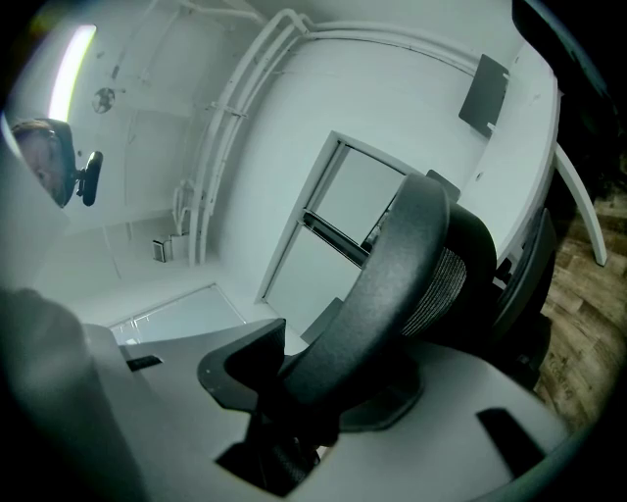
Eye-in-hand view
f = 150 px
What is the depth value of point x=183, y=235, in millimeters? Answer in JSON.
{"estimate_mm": 1665}
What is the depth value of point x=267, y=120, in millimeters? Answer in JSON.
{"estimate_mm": 1184}
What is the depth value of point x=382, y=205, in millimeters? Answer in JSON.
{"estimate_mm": 1072}
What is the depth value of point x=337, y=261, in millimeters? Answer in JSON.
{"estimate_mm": 1313}
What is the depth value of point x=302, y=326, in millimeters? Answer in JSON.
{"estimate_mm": 1710}
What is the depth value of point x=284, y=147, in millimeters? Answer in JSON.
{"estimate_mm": 1163}
